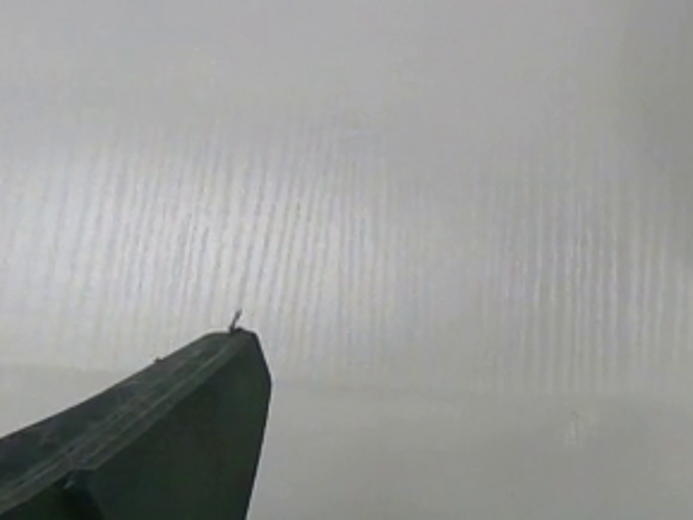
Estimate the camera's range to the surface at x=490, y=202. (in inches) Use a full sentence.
Relative to the camera, the surface at x=490, y=202 sits at a depth of 12.8 in.

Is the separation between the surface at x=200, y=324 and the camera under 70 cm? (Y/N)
Y

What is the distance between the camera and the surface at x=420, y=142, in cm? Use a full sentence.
Along the camera's viewing axis, the surface at x=420, y=142 is 32.4 cm out.

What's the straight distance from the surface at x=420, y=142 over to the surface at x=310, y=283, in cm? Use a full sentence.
A straight line from the surface at x=420, y=142 to the surface at x=310, y=283 would be 6.1 cm long.

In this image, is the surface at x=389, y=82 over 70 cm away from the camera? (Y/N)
N

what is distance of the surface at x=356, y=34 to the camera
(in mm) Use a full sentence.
From the viewpoint of this photo, the surface at x=356, y=34 is 326 mm away.

